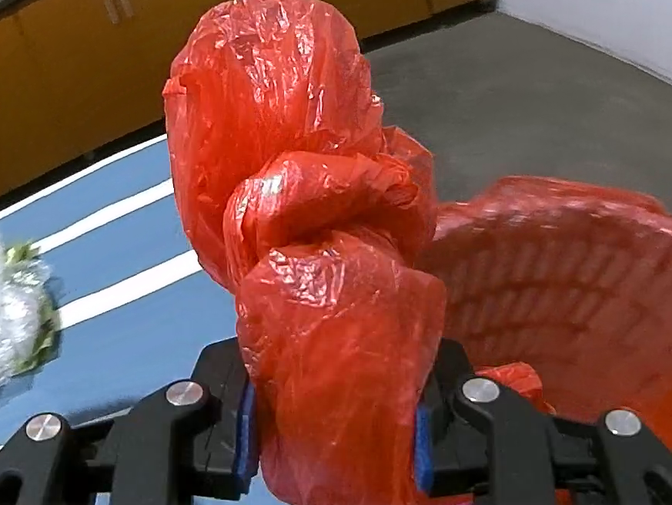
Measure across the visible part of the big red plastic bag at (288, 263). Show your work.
Physical size ~ 5.2 cm
Opposite edges: (209, 273), (423, 248)
Apparent size = sqrt((423 - 209)**2 + (273 - 248)**2) = 215 px
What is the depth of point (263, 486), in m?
0.204
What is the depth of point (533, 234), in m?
0.316
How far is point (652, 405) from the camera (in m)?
0.273
